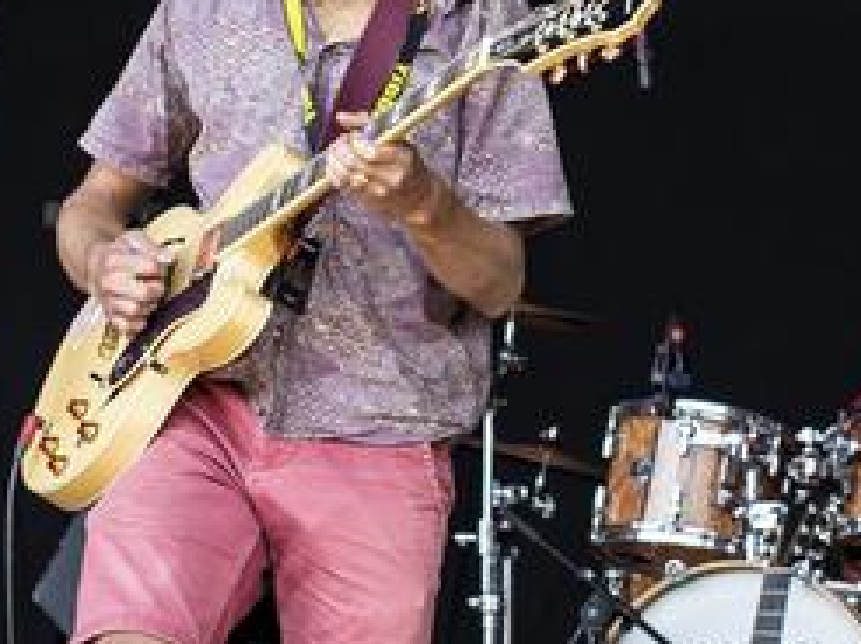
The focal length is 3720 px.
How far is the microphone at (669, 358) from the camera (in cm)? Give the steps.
Opposite edges: (673, 317), (673, 399)
Physical size across the line of sight ≈ 15.4 cm
Size in the image = 399 − 317 = 82 px
Distance = focal length × physical size ÷ size in the image = 3720 × 15.4 ÷ 82 = 698.6 cm
